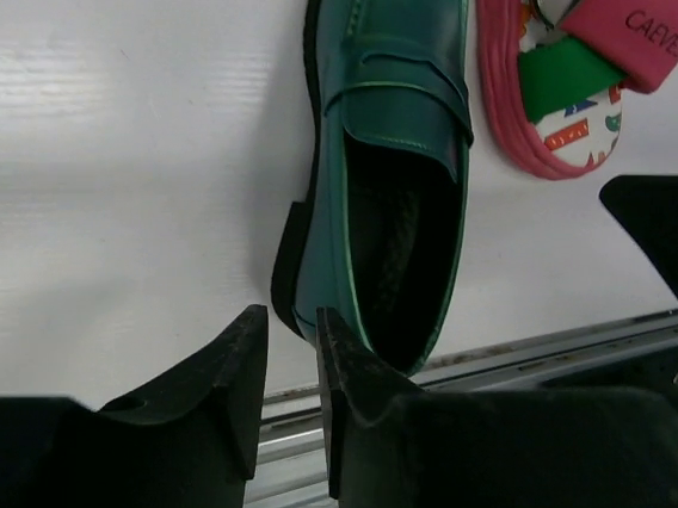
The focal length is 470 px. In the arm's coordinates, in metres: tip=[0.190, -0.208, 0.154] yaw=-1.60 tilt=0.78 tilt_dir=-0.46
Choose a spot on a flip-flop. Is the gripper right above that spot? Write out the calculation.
Flip-flop: pixel (580, 36)
Spot straight below the gripper: (207, 247)
Offset right in the picture: about 0.212 m
Offset up in the picture: about 0.123 m
Picture right, in the arm's axes = (cos(yaw), sin(yaw)) = (cos(-1.60), sin(-1.60)) = (-0.029, -1.000)
Picture up, in the arm's axes = (-sin(yaw), cos(yaw)) = (1.000, -0.029)
Move = offset right * picture right + offset up * picture up = 0.212 * (-0.029, -1.000) + 0.123 * (1.000, -0.029) = (0.117, -0.216) m
Target = tip + move = (0.190, -0.208) + (0.117, -0.216) = (0.307, -0.424) m
Length of the move = sqrt(0.117^2 + (-0.216)^2) = 0.246 m
Lined up (within 0.02 m)? 0.246 >= 0.02, so no
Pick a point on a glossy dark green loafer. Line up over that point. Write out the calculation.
Glossy dark green loafer: pixel (370, 246)
Spot straight below the gripper: (207, 247)
Offset right in the picture: about 0.090 m
Offset up in the picture: about 0.001 m
Picture right, in the arm's axes = (cos(yaw), sin(yaw)) = (cos(-1.60), sin(-1.60)) = (-0.029, -1.000)
Picture up, in the arm's axes = (-sin(yaw), cos(yaw)) = (1.000, -0.029)
Move = offset right * picture right + offset up * picture up = 0.090 * (-0.029, -1.000) + 0.001 * (1.000, -0.029) = (-0.002, -0.090) m
Target = tip + move = (0.190, -0.208) + (-0.002, -0.090) = (0.188, -0.298) m
Length of the move = sqrt((-0.002)^2 + (-0.090)^2) = 0.090 m
Lined up to begin with (within 0.02 m)? 0.090 >= 0.02, so no
